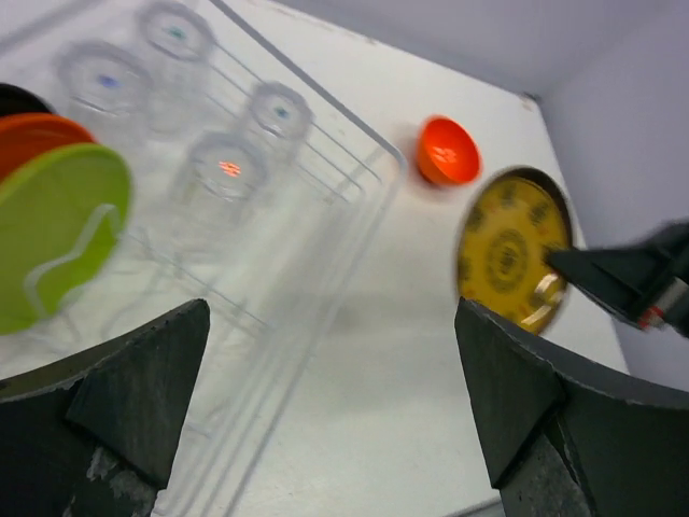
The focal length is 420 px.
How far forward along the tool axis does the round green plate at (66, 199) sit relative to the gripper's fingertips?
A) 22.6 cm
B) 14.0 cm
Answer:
B
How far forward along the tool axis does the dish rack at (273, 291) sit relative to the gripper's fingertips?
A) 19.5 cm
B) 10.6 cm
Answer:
A
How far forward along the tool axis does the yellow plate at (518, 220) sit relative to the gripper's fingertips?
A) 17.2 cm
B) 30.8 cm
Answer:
A
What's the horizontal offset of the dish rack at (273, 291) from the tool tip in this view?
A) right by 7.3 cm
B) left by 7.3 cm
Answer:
B
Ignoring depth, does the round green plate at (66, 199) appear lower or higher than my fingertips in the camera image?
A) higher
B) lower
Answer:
A
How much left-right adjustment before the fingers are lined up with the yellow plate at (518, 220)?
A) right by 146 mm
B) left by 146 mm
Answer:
A
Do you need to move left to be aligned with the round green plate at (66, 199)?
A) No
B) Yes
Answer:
B
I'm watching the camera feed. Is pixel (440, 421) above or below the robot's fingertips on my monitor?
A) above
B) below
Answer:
B
